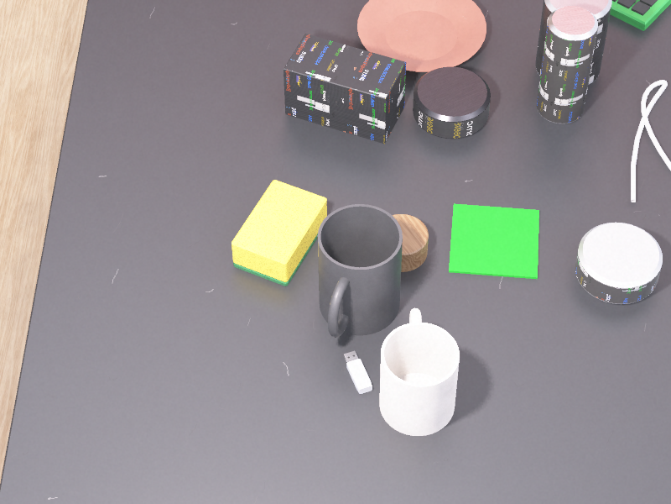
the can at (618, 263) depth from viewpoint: 1.55 meters
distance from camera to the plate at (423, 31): 1.81 meters
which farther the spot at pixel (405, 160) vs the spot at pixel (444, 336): the spot at pixel (405, 160)
